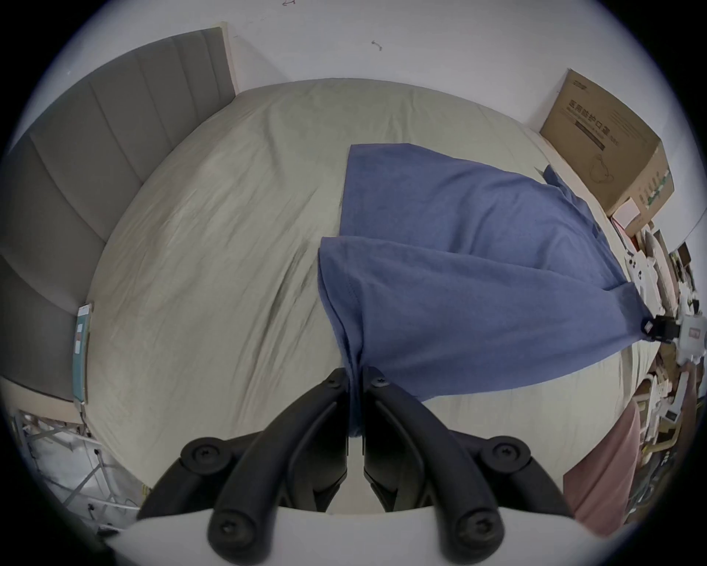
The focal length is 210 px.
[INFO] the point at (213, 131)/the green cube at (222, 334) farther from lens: no green cube visible
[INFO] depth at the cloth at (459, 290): 163 millimetres
